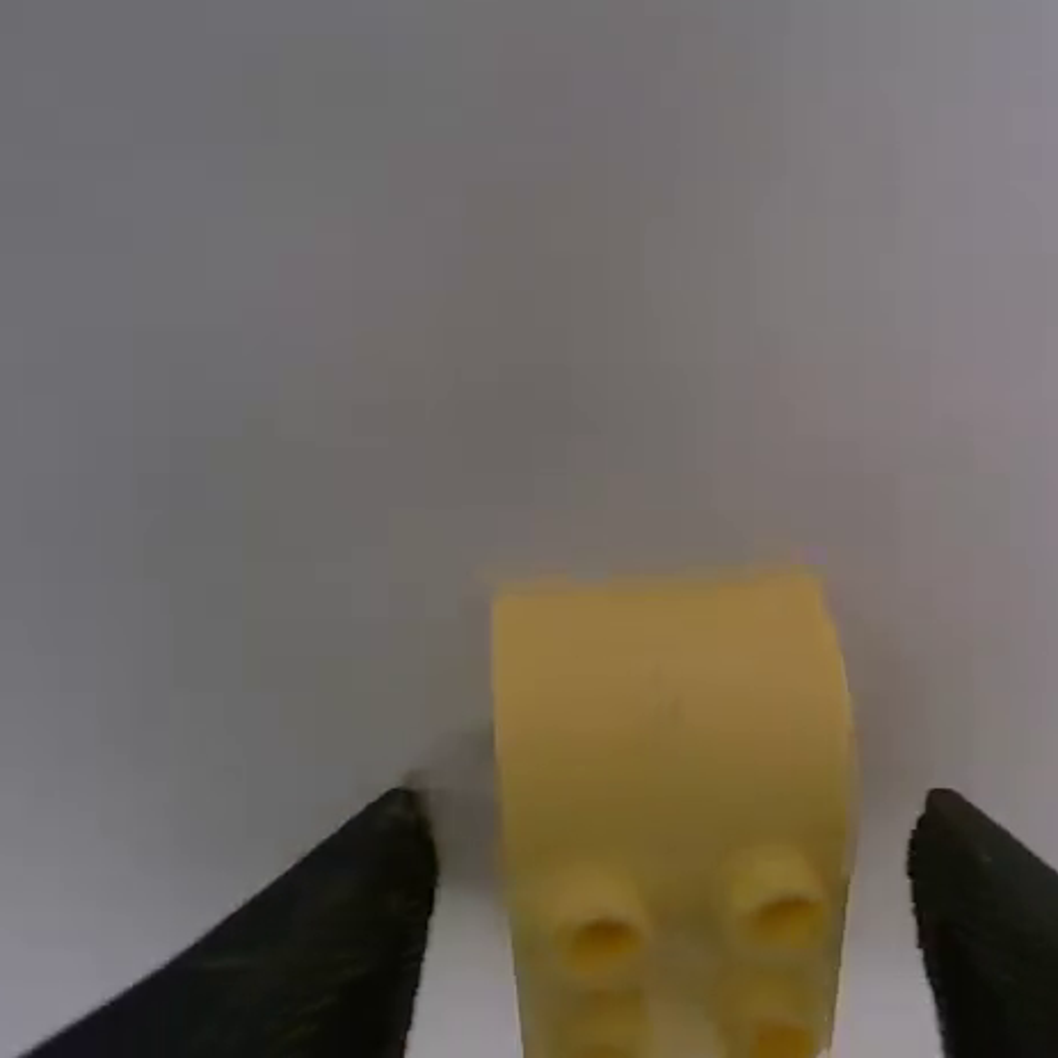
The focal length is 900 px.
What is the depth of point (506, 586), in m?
0.090
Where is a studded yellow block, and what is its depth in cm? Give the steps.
Position in the image: (672, 750)
Opposite edges: (499, 824), (855, 811)
Apparent span = sqrt((855 - 499)^2 + (824 - 811)^2) = 356 px
Physical span ≈ 3.1 cm
Distance = focal length * physical span / apparent span = 900 * 3.1 / 356 = 7.8 cm
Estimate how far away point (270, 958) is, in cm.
6.0
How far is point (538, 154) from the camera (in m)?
0.075
